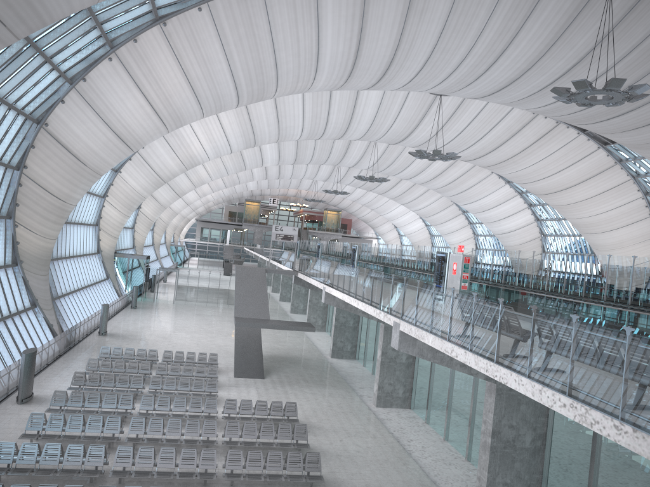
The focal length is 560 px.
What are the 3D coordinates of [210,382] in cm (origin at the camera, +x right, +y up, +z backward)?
(-454, -550, -2233)

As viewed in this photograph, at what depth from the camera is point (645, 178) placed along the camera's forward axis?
157 feet

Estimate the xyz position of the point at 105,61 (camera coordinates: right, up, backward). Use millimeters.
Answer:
(-9292, 7710, -23782)

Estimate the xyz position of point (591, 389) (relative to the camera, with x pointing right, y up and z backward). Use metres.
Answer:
(3.23, -1.77, -6.82)

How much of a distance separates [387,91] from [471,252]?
22.5 metres

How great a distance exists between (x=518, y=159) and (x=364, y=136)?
555 inches

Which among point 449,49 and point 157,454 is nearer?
point 157,454

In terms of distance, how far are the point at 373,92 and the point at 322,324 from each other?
18441mm

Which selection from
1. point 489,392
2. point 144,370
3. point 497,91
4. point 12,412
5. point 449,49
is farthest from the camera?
point 497,91

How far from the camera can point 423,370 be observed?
23709 mm

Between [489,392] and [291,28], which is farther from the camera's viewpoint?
[291,28]

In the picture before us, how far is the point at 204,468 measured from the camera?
1482 cm

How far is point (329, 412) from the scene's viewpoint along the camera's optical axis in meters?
22.5

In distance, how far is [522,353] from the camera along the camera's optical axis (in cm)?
841

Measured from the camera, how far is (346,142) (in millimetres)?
63250

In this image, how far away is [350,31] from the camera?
2669cm

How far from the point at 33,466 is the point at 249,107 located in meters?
32.4

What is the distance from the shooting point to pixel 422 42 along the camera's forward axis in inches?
1103

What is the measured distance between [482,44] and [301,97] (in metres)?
17.6

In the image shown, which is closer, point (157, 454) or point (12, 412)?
point (157, 454)

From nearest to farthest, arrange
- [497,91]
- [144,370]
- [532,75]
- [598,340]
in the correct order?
[598,340] → [144,370] → [532,75] → [497,91]

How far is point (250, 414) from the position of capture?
1980 centimetres

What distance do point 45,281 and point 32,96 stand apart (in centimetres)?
1087
